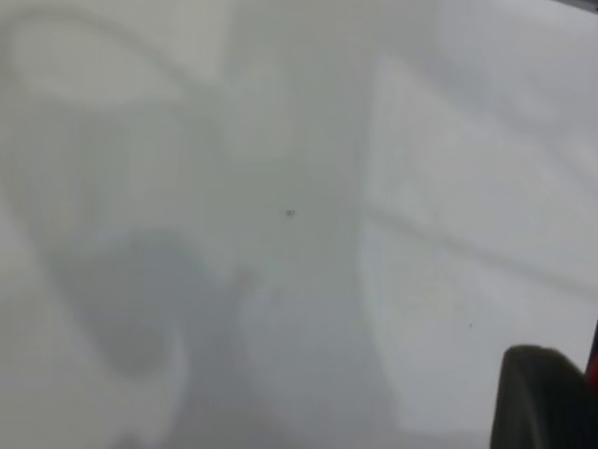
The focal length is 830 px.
depth of the surface at 544,197	0.356 m
distance from camera to the surface at 449,270	0.317 m
the surface at 307,259 vs the surface at 131,332 nearer	the surface at 131,332
the surface at 447,126 depth estimate	0.348 m
the surface at 329,96 depth (from camera)	0.322 m
camera range to the surface at 261,23	0.320 m
straight-line distance the surface at 544,197 to the surface at 449,270	0.067 m
